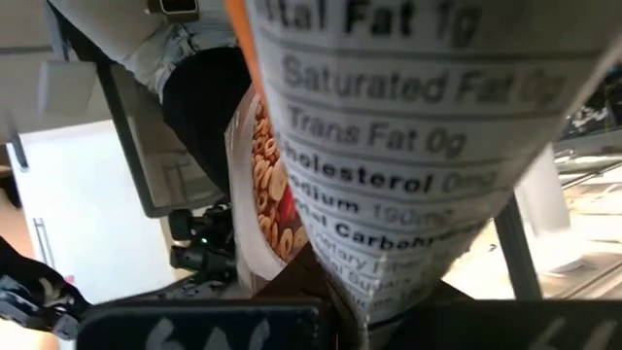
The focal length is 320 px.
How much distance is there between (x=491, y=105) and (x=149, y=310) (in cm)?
5.3

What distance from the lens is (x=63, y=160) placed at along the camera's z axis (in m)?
2.353

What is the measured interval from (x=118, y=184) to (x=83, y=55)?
73.76 inches

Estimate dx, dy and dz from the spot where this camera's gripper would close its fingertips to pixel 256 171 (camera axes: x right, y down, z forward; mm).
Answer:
(-37, -22, 39)

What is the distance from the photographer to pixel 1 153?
2367 millimetres

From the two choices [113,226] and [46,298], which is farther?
[113,226]

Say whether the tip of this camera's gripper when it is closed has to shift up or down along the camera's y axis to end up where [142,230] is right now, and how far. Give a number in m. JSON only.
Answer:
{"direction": "down", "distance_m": 0.372}

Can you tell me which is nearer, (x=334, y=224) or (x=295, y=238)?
(x=334, y=224)

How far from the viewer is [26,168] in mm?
2290

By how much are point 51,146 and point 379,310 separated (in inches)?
120.79

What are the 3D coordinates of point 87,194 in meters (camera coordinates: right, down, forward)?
(-1.676, 0.125, 2.313)

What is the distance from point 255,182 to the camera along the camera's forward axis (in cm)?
14.8

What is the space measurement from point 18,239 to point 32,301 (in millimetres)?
2403

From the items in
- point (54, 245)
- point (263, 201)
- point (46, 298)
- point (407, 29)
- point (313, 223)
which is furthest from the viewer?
point (54, 245)

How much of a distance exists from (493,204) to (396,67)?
3.2 centimetres

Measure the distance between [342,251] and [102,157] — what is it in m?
2.861

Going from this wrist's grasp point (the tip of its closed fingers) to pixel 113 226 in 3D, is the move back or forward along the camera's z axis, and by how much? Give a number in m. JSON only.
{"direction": "forward", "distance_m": 2.179}

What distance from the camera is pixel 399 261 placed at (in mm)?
61

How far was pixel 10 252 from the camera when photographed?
1.727ft

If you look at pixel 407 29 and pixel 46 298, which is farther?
pixel 46 298

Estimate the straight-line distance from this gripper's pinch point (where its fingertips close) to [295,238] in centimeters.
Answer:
2.0

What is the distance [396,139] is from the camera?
5.1 cm

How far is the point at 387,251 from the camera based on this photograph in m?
0.061

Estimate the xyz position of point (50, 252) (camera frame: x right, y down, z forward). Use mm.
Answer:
(-1848, 520, 2180)

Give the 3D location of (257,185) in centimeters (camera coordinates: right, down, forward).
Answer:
(-2.6, 0.3, 14.7)

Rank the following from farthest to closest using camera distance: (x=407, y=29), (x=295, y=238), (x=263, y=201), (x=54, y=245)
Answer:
(x=54, y=245) > (x=263, y=201) > (x=295, y=238) > (x=407, y=29)

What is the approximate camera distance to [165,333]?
0.036 m
